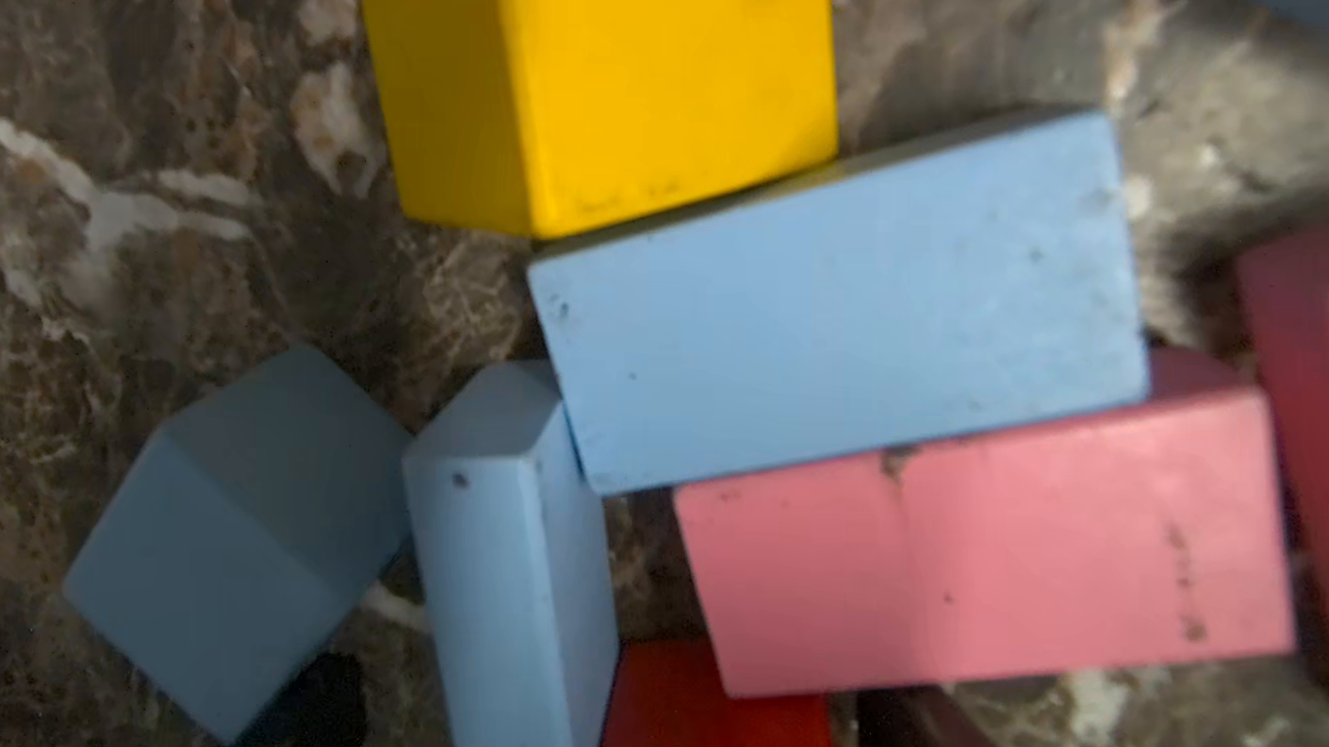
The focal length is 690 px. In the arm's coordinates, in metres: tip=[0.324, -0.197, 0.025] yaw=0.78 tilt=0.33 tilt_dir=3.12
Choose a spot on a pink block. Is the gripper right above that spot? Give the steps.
Pink block: pixel (986, 557)
Going straight down, the gripper lands at: (598, 680)
Error right in the image ≈ 0.044 m
Error up in the image ≈ 0.028 m
Image right, in the arm's axes = (cos(yaw), sin(yaw)) = (cos(0.78), sin(0.78)) = (0.711, 0.703)
Image up, in the arm's axes = (-sin(yaw), cos(yaw)) = (-0.703, 0.711)
Move = error right × image right + error up × image up = 0.044 × (0.711, 0.703) + 0.028 × (-0.703, 0.711) = (0.012, 0.051) m
Target = tip + move = (0.324, -0.197) + (0.012, 0.051) = (0.336, -0.146) m
Length of the move = √(0.012² + 0.051²) = 0.052 m
Lined up (within 0.02 m)? 0.052 ≥ 0.02, so no
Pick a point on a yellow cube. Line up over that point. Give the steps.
Yellow cube: pixel (602, 46)
Going straight down, the gripper lands at: (598, 680)
Error right in the image ≈ 0.005 m
Error up in the image ≈ 0.077 m
Image right, in the arm's axes = (cos(yaw), sin(yaw)) = (cos(0.78), sin(0.78)) = (0.711, 0.703)
Image up, in the arm's axes = (-sin(yaw), cos(yaw)) = (-0.703, 0.711)
Move = error right × image right + error up × image up = 0.005 × (0.711, 0.703) + 0.077 × (-0.703, 0.711) = (-0.051, 0.058) m
Target = tip + move = (0.324, -0.197) + (-0.051, 0.058) = (0.273, -0.139) m
Length of the move = √((-0.051)² + 0.058²) = 0.077 m
Already lined up (within 0.02 m)? 0.077 ≥ 0.02, so no
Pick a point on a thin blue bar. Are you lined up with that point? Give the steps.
Thin blue bar: pixel (515, 598)
Going straight down, the gripper lands at: (598, 680)
Error right in the image ≈ -0.004 m
Error up in the image ≈ 0.025 m
Image right, in the arm's axes = (cos(yaw), sin(yaw)) = (cos(0.78), sin(0.78)) = (0.711, 0.703)
Image up, in the arm's axes = (-sin(yaw), cos(yaw)) = (-0.703, 0.711)
Move = error right × image right + error up × image up = -0.004 × (0.711, 0.703) + 0.025 × (-0.703, 0.711) = (-0.020, 0.015) m
Target = tip + move = (0.324, -0.197) + (-0.020, 0.015) = (0.304, -0.182) m
Length of the move = √((-0.020)² + 0.015²) = 0.025 m
Lined up (within 0.02 m)? 0.025 ≥ 0.02, so no
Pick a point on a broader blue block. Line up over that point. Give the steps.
Broader blue block: pixel (842, 322)
Going straight down, the gripper lands at: (598, 680)
Error right in the image ≈ 0.027 m
Error up in the image ≈ 0.053 m
Image right, in the arm's axes = (cos(yaw), sin(yaw)) = (cos(0.78), sin(0.78)) = (0.711, 0.703)
Image up, in the arm's axes = (-sin(yaw), cos(yaw)) = (-0.703, 0.711)
Move = error right × image right + error up × image up = 0.027 × (0.711, 0.703) + 0.053 × (-0.703, 0.711) = (-0.018, 0.057) m
Target = tip + move = (0.324, -0.197) + (-0.018, 0.057) = (0.306, -0.140) m
Length of the move = √((-0.018)² + 0.057²) = 0.060 m
Already lined up (within 0.02 m)? 0.060 ≥ 0.02, so no
